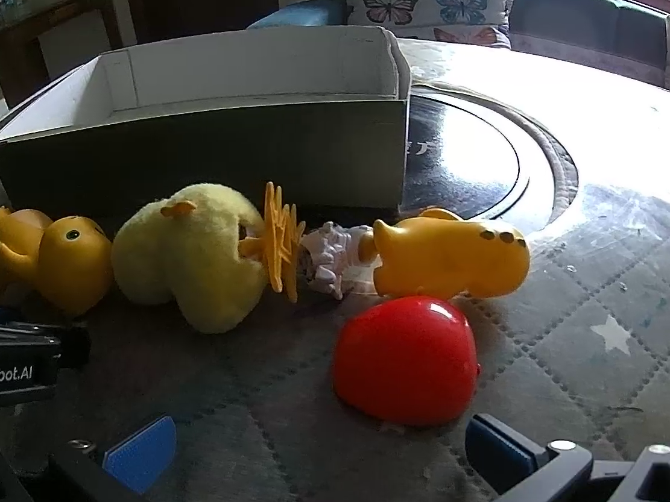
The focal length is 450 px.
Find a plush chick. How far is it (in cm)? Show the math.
Pixel: (177, 249)
Opposite edges: (173, 298), (224, 186)
Size in the image = √((224 - 173)² + (298 - 186)²) = 123 px
Real size ≈ 5.3 cm
Depth = focal length · real size / size in the image = 450 · 5.3 / 123 = 19.4 cm
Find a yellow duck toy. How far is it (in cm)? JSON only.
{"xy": [60, 257], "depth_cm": 18.8}
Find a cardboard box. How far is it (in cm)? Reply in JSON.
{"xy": [305, 110], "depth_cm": 21.3}
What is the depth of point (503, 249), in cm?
17.4
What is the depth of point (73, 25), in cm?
193.7
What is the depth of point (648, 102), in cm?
40.1
